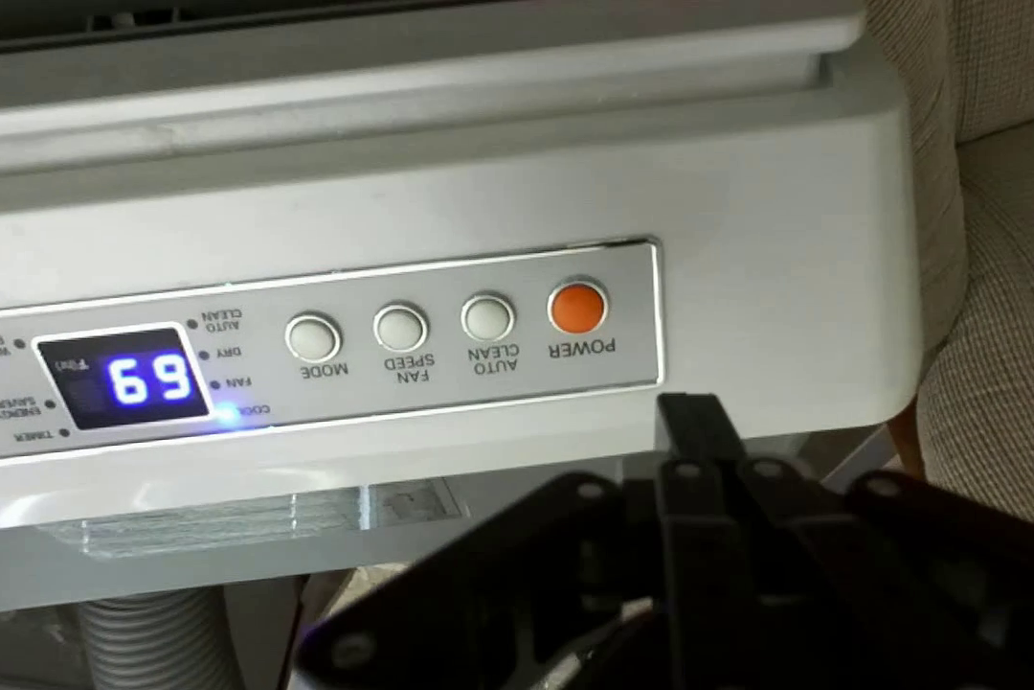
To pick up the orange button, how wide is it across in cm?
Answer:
About 1.6 cm
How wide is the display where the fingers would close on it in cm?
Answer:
About 4.0 cm
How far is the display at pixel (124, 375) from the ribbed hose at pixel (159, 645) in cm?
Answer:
About 60.9 cm
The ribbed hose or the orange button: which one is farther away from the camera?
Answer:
The ribbed hose
